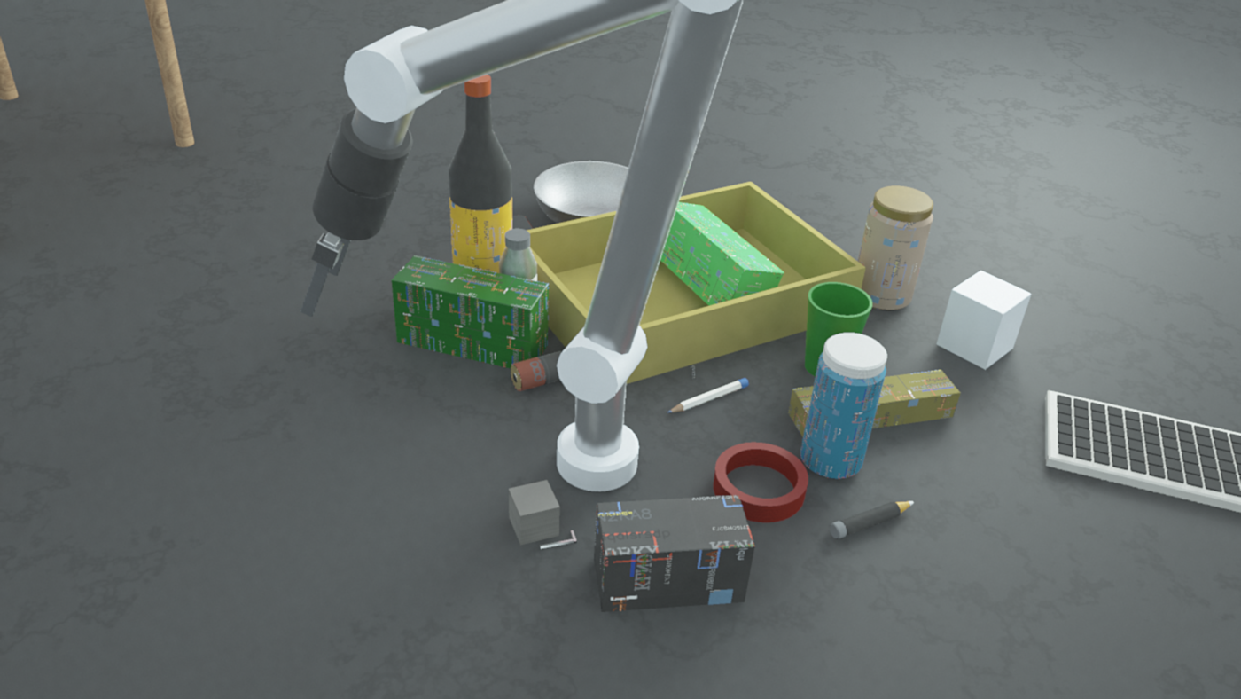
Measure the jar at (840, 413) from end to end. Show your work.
Physical size ≈ 15.9 cm
Opposite edges: (824, 477), (860, 335)
Apparent size = √((860 − 824)² + (477 − 335)²) = 146 px
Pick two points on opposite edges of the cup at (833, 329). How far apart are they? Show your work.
Physical size ≈ 6.3 cm
Opposite edges: (807, 328), (862, 331)
Apparent size = √((862 − 807)² + (331 − 328)²) = 55 px
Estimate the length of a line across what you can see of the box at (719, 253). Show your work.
Physical size ≈ 9.2 cm
Opposite edges: (691, 288), (736, 234)
Apparent size = √((736 − 691)² + (288 − 234)²) = 70 px
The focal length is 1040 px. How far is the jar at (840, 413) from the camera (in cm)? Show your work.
Depth = focal length × physical size / apparent size = 1040 × 15.9 / 146 = 113.3 cm
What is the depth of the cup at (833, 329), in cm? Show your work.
Depth = focal length × physical size / apparent size = 1040 × 6.3 / 55 = 119.1 cm
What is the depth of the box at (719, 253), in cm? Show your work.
Depth = focal length × physical size / apparent size = 1040 × 9.2 / 70 = 136.7 cm
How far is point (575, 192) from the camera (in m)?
1.588
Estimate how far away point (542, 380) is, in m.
1.208
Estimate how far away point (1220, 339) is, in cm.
138.1
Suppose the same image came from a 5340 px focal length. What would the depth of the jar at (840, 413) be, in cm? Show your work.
Depth = focal length × physical size / apparent size = 5340 × 15.9 / 146 = 581.5 cm
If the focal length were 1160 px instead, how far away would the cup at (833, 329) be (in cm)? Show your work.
Depth = focal length × physical size / apparent size = 1160 × 6.3 / 55 = 132.9 cm
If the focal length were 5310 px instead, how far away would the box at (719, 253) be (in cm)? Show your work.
Depth = focal length × physical size / apparent size = 5310 × 9.2 / 70 = 697.9 cm
